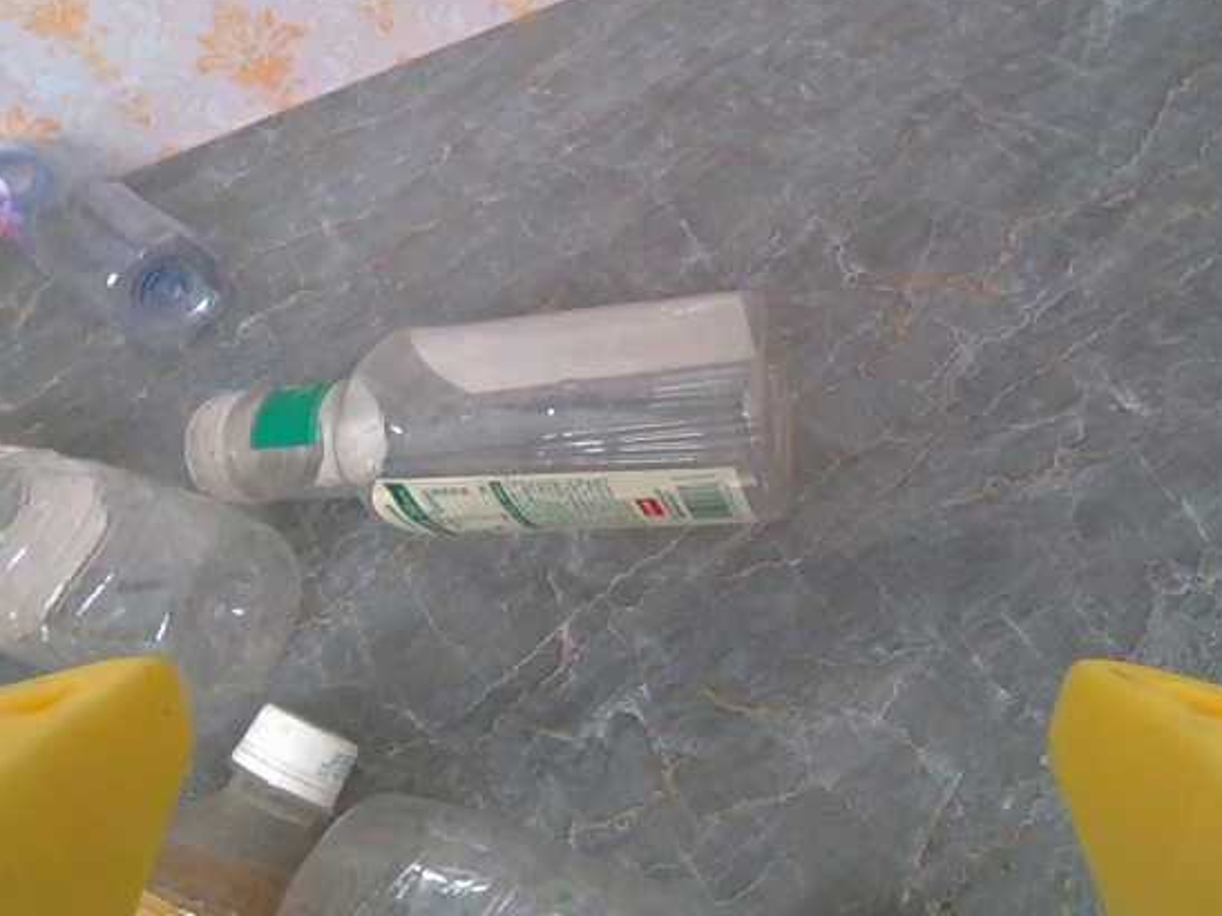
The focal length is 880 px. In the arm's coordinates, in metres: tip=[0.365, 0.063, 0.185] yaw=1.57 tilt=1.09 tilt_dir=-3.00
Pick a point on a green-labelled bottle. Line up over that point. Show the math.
Green-labelled bottle: pixel (564, 412)
Spot straight below the gripper: (790, 869)
Error right in the picture ≈ -0.045 m
Error up in the picture ≈ 0.109 m
Picture right, in the arm's axes = (cos(yaw), sin(yaw)) = (cos(1.57), sin(1.57)) = (0.001, 1.000)
Picture up, in the arm's axes = (-sin(yaw), cos(yaw)) = (-1.000, 0.001)
Move = error right × picture right + error up × picture up = -0.045 × (0.001, 1.000) + 0.109 × (-1.000, 0.001) = (-0.109, -0.045) m
New position = tip + move = (0.365, 0.063) + (-0.109, -0.045) = (0.256, 0.018) m
Distance to move = √((-0.109)² + (-0.045)²) = 0.118 m
Already lined up (within 0.02 m)? 0.118 ≥ 0.02, so no
